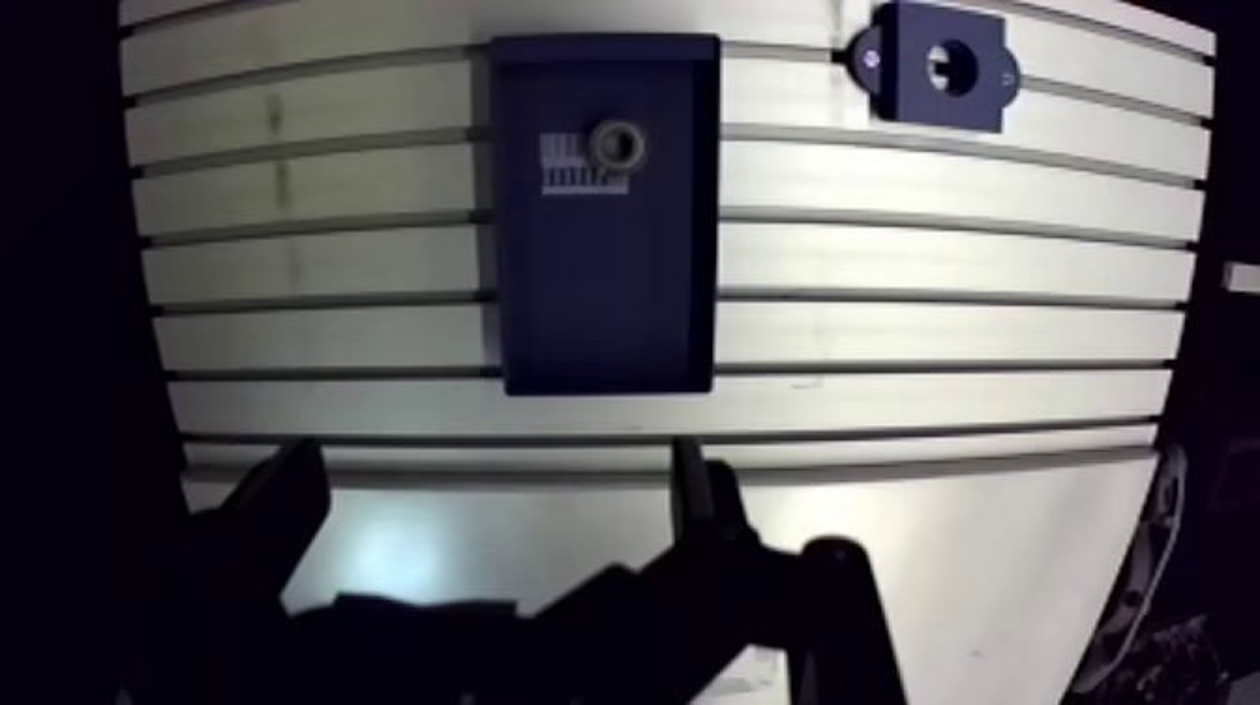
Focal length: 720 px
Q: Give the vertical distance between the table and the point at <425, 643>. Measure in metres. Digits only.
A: 0.353
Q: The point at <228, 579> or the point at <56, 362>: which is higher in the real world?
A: point at <228, 579>
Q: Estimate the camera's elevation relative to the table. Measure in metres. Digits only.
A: 0.429
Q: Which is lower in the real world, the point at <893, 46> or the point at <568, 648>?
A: point at <893, 46>
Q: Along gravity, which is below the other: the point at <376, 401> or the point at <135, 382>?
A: point at <376, 401>
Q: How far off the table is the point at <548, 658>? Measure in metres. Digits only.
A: 0.360
